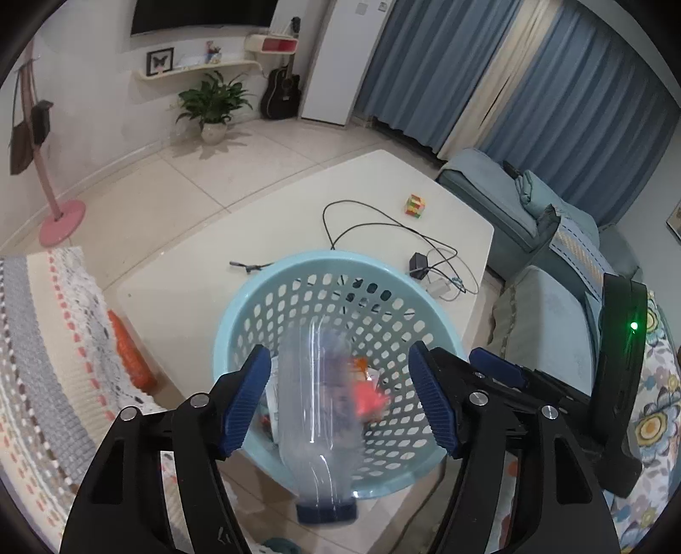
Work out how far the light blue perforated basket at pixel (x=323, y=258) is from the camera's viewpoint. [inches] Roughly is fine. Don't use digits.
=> Eleven inches.
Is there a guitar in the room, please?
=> Yes, there is.
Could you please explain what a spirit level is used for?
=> A spirit level is used to check whether a surface is perfectly horizontal or vertical.
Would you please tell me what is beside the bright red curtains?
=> The curtains are actually blue with a cream section, and there is a sofa beside them.
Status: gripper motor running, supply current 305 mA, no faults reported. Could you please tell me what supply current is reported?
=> 305 mA
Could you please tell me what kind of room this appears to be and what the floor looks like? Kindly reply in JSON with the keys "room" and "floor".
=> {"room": "living room", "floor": "light-coloured tiles"}
